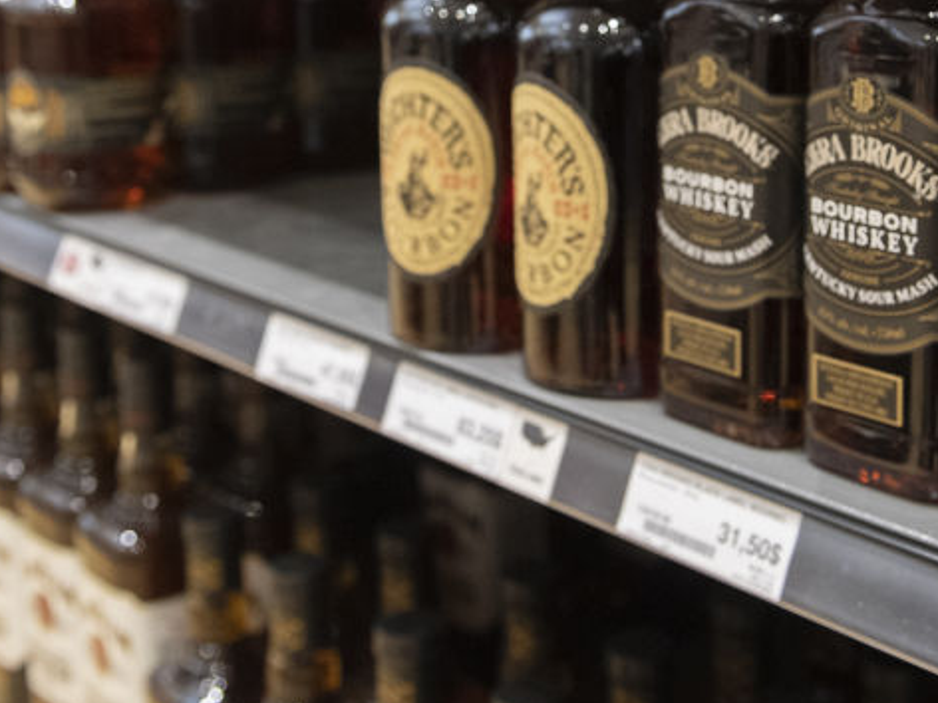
The bottle label at pixel x=899, y=223 is how far from the camera?
a. 139.7 cm
b. 227.4 cm
c. 85.9 cm
d. 52.8 cm
c. 85.9 cm
